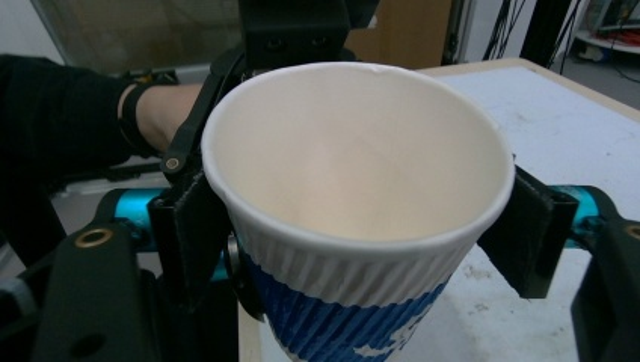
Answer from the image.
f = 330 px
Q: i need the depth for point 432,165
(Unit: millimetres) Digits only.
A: 95
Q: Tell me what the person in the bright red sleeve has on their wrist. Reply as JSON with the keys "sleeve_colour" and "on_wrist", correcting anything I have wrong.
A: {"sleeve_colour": "black, not bright red", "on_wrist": "a dark band"}
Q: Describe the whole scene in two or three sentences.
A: A black robotic gripper with teal metallic parts holds a ribbed paper cup, which is white at the top with a blue band below. A person's arm in a dark sleeve, with a band on the wrist, reaches in from the left. Behind the cup are a light-coloured table and some dark cables.
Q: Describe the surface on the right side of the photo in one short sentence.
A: It is a white tabletop with some marks and a light tan edge.
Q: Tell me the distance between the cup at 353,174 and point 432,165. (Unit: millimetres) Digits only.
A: 24
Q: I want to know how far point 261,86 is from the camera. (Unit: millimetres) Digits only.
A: 91
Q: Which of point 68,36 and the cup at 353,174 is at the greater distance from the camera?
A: point 68,36
